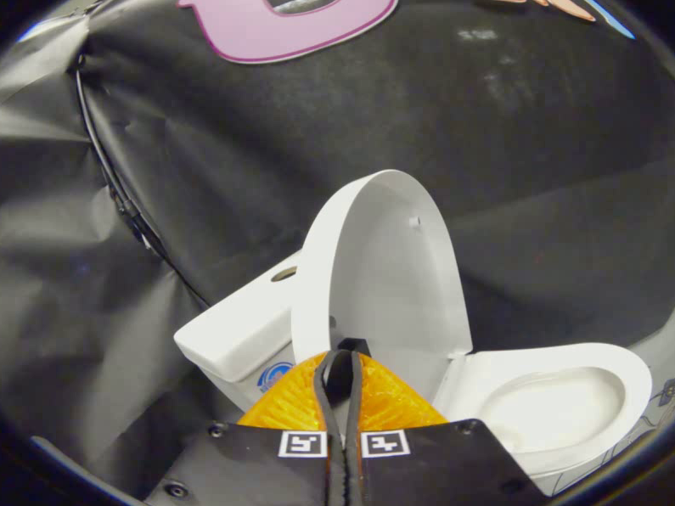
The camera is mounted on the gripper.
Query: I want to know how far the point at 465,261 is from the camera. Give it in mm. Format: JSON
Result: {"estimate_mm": 427}
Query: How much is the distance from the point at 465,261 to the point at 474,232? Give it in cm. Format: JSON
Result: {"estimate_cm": 6.4}
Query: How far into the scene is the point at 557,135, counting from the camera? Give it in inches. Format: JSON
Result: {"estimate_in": 10.6}
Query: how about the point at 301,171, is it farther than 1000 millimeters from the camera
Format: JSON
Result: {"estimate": false}
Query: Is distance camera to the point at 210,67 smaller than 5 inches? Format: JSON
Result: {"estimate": false}
